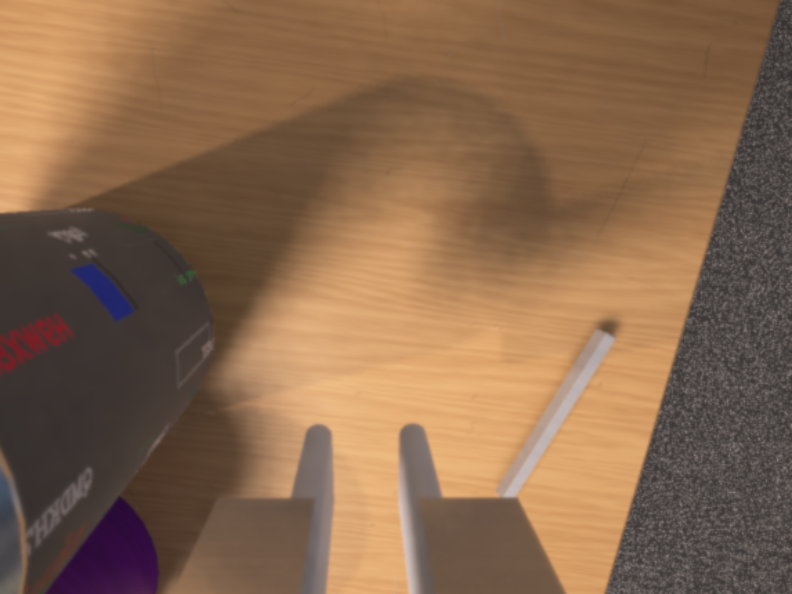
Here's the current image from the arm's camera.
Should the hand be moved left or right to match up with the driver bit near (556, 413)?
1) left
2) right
2)
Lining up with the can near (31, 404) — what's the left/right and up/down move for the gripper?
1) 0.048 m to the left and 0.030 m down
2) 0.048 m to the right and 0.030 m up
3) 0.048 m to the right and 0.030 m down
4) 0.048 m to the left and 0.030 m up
4)
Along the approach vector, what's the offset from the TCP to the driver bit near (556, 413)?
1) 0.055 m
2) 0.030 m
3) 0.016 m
1)
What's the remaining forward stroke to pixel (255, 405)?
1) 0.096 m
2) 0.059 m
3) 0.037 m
2)
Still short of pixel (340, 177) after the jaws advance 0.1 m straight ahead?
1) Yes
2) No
2)
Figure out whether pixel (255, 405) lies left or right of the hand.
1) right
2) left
2)
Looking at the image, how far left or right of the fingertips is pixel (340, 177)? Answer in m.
0.008 m to the left
